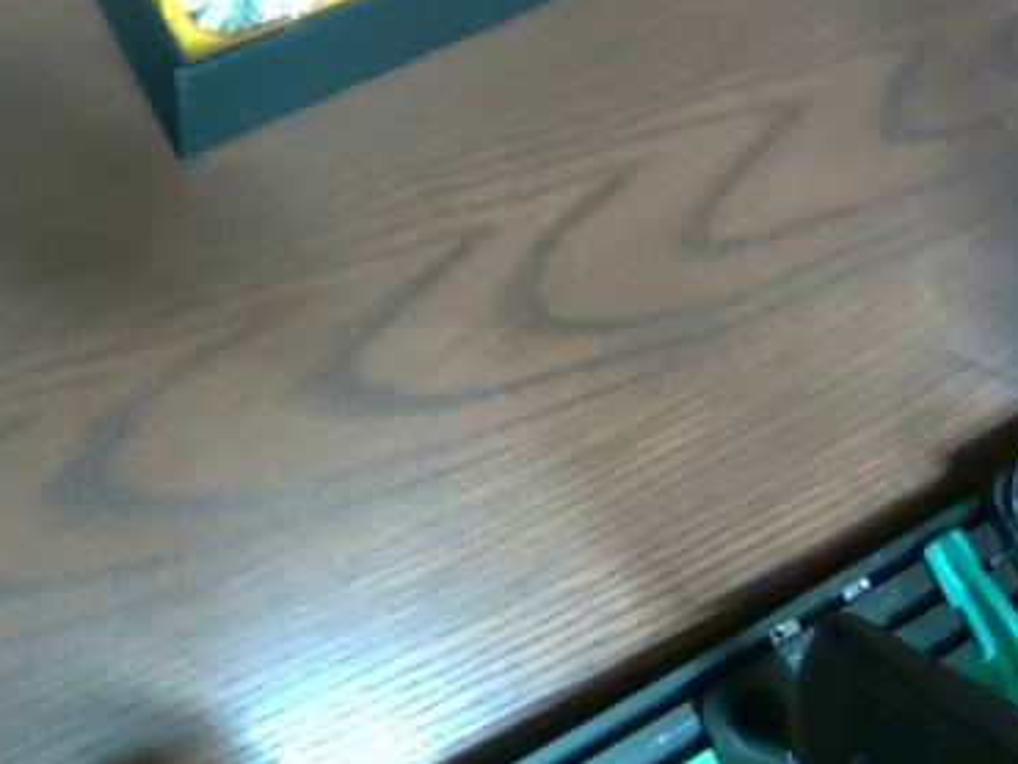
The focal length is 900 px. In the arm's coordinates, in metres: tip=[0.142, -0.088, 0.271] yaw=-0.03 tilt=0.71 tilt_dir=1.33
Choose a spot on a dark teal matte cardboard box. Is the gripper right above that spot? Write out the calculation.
Dark teal matte cardboard box: pixel (227, 92)
Where the gripper would land: (245, 581)
Error right in the picture ≈ -0.019 m
Error up in the picture ≈ 0.192 m
Picture right, in the arm's axes = (cos(yaw), sin(yaw)) = (cos(-0.03), sin(-0.03)) = (1.000, -0.030)
Picture up, in the arm's axes = (-sin(yaw), cos(yaw)) = (0.030, 1.000)
Move = error right × picture right + error up × picture up = -0.019 × (1.000, -0.030) + 0.192 × (0.030, 1.000) = (-0.013, 0.193) m
Goal = tip + move = (0.142, -0.088) + (-0.013, 0.193) = (0.129, 0.105) m
Distance to move = √((-0.013)² + 0.193²) = 0.193 m
Lined up (within 0.02 m)? 0.193 ≥ 0.02, so no
